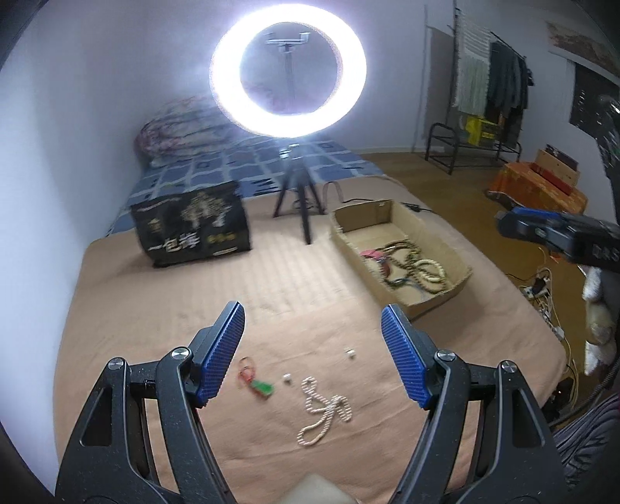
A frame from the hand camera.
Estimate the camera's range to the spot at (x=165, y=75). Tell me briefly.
0.95 m or so.
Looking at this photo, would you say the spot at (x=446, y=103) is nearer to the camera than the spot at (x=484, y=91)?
no
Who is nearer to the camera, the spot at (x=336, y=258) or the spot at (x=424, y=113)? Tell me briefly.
the spot at (x=336, y=258)
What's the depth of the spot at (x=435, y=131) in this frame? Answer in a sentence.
I'd say 1.81 m.
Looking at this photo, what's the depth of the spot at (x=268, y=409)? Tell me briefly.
Around 0.25 m.
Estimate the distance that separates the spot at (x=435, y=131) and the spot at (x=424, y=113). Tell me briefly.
roughly 0.21 m
